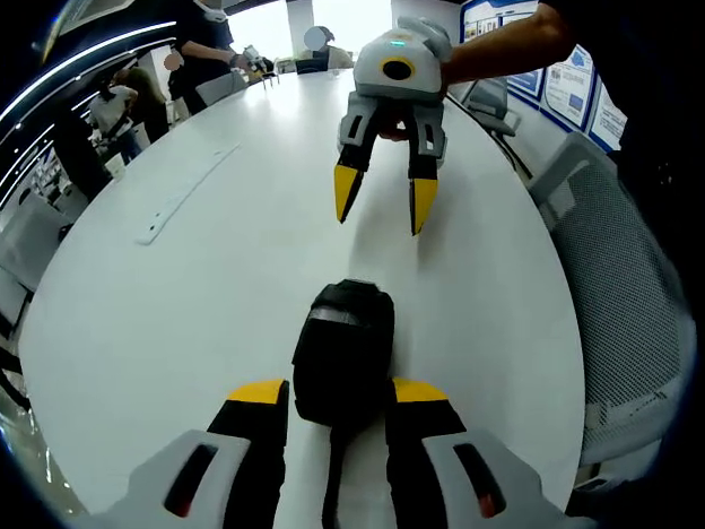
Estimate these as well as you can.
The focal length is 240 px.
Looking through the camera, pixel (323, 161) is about 14 inches away.
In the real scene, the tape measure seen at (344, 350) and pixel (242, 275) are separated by 7 inches, point to point.
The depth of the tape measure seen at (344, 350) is 4 inches.
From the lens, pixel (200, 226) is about 11 inches away.
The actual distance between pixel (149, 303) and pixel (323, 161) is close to 13 inches.
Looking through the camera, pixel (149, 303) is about 8 inches away.
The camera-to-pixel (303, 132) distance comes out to 18 inches.
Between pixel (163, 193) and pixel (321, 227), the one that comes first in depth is pixel (321, 227).
